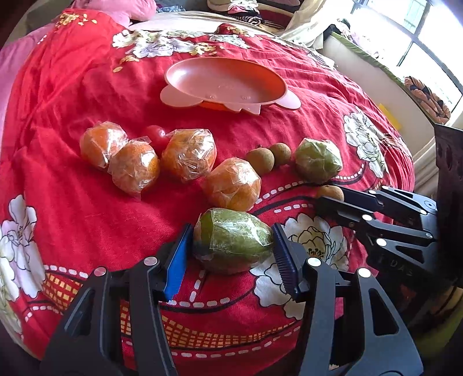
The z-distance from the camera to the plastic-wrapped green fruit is 93 millimetres.
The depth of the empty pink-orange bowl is 216 millimetres.
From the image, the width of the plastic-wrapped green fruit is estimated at 47 millimetres.
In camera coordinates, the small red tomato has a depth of 134 millimetres.
